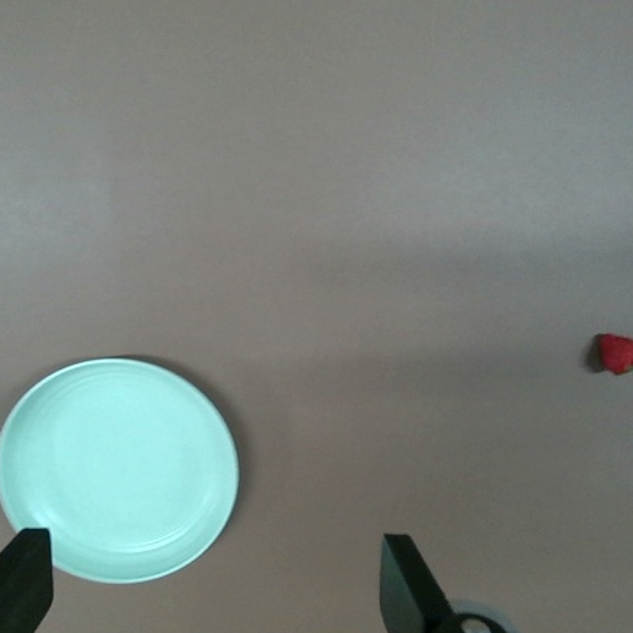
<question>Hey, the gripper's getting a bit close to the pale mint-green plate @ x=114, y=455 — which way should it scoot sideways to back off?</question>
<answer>Right</answer>
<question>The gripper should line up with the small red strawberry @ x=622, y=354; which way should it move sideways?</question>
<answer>Right</answer>
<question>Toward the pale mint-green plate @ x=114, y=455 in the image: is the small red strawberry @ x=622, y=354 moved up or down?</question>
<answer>Down</answer>
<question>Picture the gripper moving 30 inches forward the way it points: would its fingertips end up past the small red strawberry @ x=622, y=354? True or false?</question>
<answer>True</answer>
